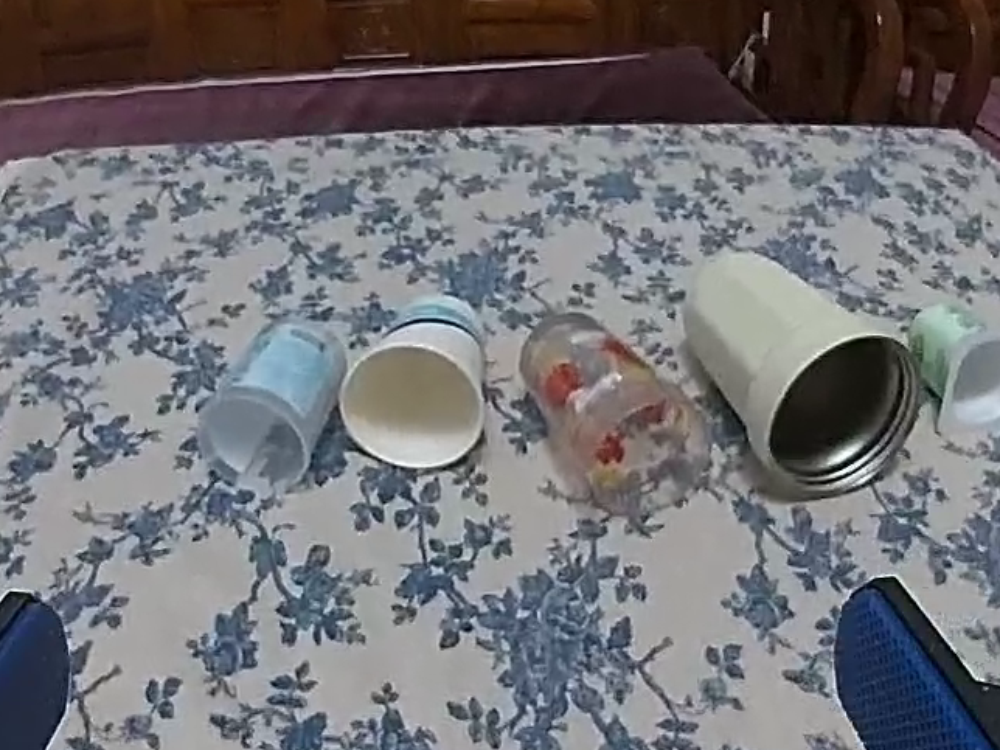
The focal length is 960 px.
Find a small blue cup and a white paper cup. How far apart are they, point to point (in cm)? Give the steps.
Small blue cup: pixel (275, 398), depth ≈ 44.7 cm
White paper cup: pixel (415, 388), depth ≈ 46.8 cm
Gap across the image ≈ 6.6 cm
Depth gap = 46.8 - 44.7 = 2.1 cm
Total distance = √(gap across the image² + depth gap²) = √(6.6² + 2.1²) = 6.9 cm
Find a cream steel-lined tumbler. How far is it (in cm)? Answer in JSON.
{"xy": [794, 375], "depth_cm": 41.7}
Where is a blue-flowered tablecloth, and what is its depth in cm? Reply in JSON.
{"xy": [457, 713], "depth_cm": 35.3}
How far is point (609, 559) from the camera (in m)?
0.42
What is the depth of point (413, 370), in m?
0.47
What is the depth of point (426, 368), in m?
0.46
